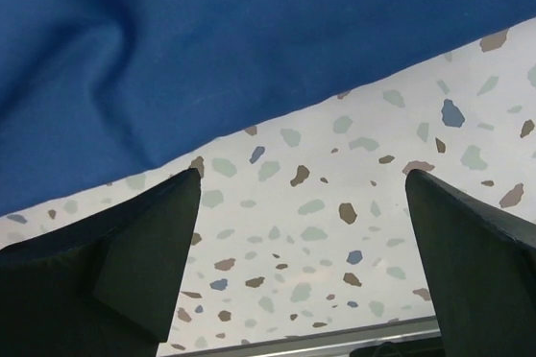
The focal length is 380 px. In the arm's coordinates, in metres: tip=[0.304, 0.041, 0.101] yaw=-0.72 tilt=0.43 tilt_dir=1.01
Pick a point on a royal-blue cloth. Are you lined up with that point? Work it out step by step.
Royal-blue cloth: pixel (162, 23)
Where the gripper would land: (314, 98)
Gap right in the picture: about -0.087 m
Gap up in the picture: about 0.043 m
Picture right, in the arm's axes = (cos(yaw), sin(yaw)) = (cos(-0.72), sin(-0.72)) = (0.752, -0.659)
Picture up, in the arm's axes = (-sin(yaw), cos(yaw)) = (0.659, 0.752)
Move = gap right * picture right + gap up * picture up = -0.087 * (0.752, -0.659) + 0.043 * (0.659, 0.752) = (-0.037, 0.090) m
New position = tip + move = (0.304, 0.041) + (-0.037, 0.090) = (0.267, 0.131) m
Length of the move = sqrt((-0.037)^2 + 0.090^2) = 0.097 m
Lined up (within 0.02 m)? 0.097 >= 0.02, so no
